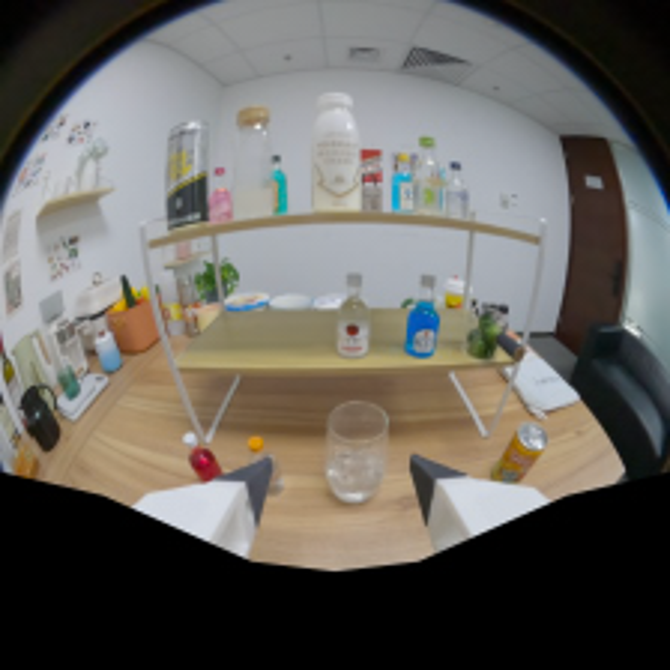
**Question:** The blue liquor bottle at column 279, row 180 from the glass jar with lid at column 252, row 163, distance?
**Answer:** 10.8cm

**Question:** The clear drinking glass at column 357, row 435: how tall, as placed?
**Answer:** 13.6cm

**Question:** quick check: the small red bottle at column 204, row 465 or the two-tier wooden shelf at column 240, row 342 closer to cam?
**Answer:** the small red bottle

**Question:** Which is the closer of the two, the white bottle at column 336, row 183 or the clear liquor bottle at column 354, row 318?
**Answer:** the white bottle

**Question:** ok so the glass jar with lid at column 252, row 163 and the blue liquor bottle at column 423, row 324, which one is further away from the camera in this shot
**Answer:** the blue liquor bottle

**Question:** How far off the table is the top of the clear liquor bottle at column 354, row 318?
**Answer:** 24.8cm

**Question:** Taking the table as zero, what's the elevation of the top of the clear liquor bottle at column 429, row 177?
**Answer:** 41.7cm

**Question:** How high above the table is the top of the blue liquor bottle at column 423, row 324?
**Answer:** 24.9cm

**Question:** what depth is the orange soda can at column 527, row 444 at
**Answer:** 23.6cm

